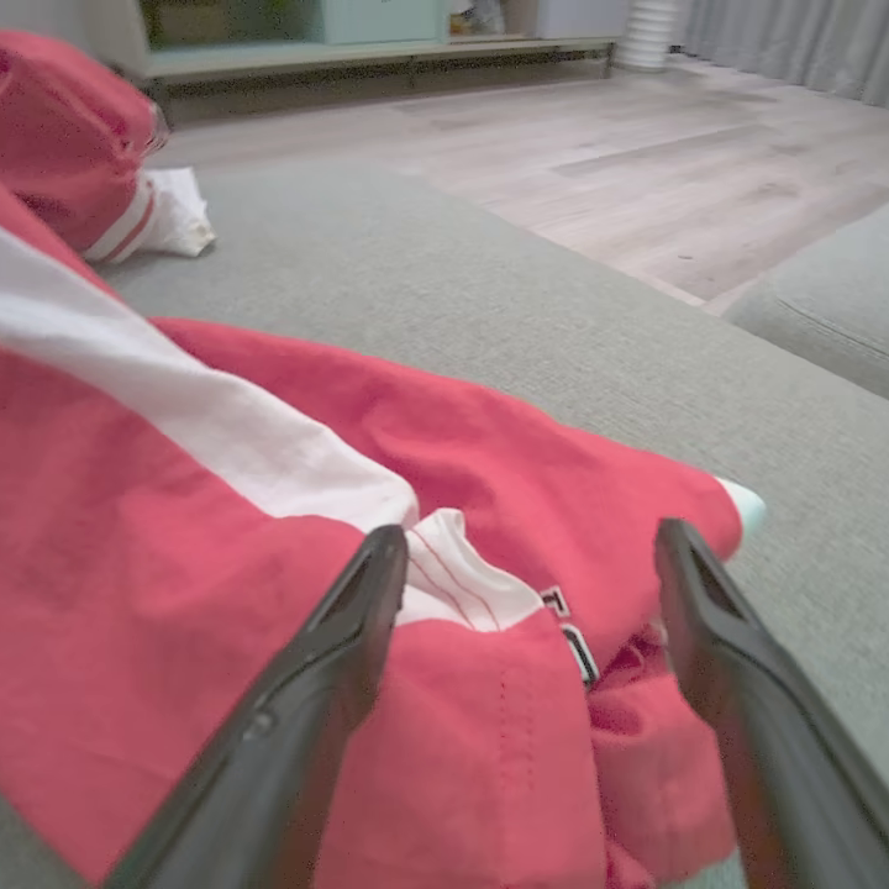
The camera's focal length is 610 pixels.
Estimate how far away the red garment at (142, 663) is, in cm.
15.5
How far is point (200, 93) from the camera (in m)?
1.98
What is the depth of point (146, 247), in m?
0.34
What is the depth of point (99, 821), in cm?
12.7
